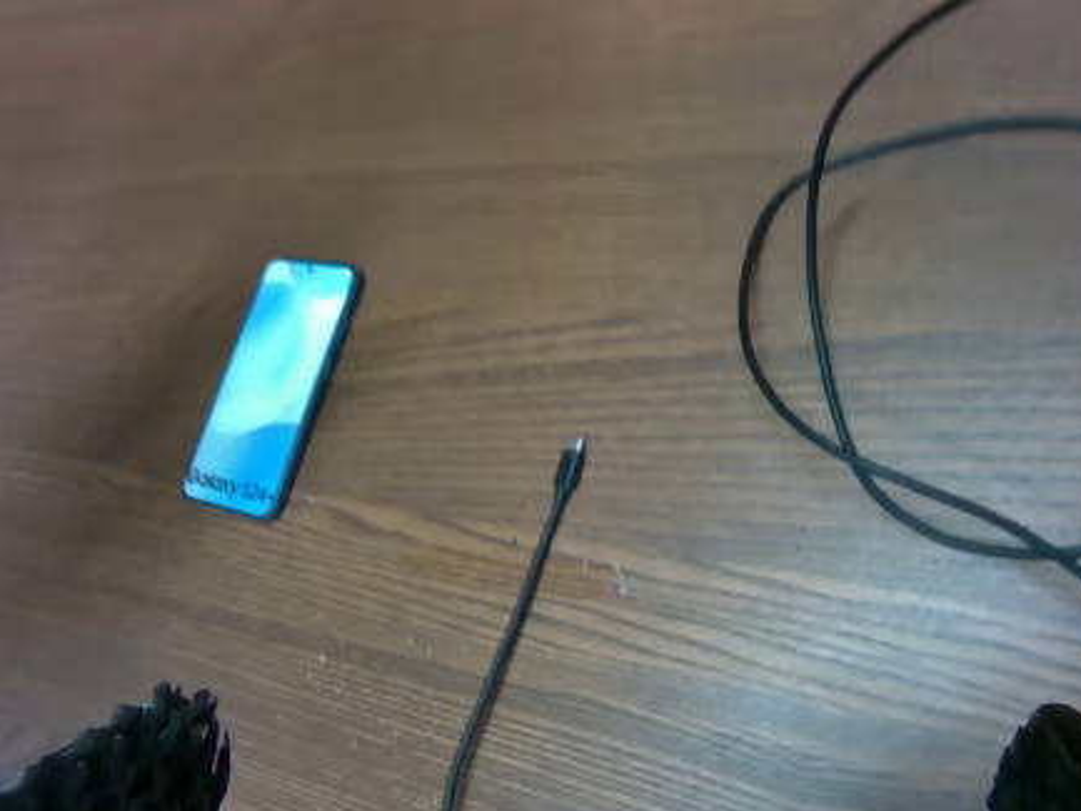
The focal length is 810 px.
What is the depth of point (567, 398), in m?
0.42
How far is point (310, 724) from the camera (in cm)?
41.8
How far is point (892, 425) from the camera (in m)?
0.36
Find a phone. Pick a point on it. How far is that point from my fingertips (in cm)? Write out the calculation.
Where the fingertips would meet: at (627, 743), depth ≈ 9.5 cm
Phone: at (305, 298), depth ≈ 49.2 cm
Ahead = object depth - fingertip depth = 49.2 - 9.5 = 39.7 cm
Right of the fingertips ≈ -19.7 cm
Down from the fingertips ≈ -12.4 cm
Straight-line distance = sqrt(ahead^2 + right^2 + down^2) = sqrt(39.7^2 + (-19.7)^2 + (-12.4)^2) = 46.0 cm
